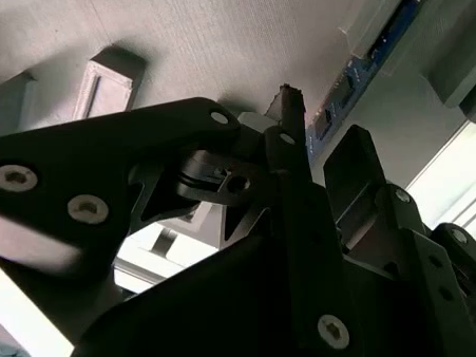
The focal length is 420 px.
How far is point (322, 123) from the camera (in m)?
0.154
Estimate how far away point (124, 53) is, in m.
0.160
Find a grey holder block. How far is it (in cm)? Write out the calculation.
Location: (114, 73)
Edge pixels: (84, 80), (134, 96)
Size in pixels = √((134 - 84)² + (96 - 80)²) = 52 px
Physical size ≈ 1.8 cm
Depth = focal length × physical size / size in pixels = 420 × 1.8 / 52 = 14.5 cm
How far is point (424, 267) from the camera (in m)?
0.091
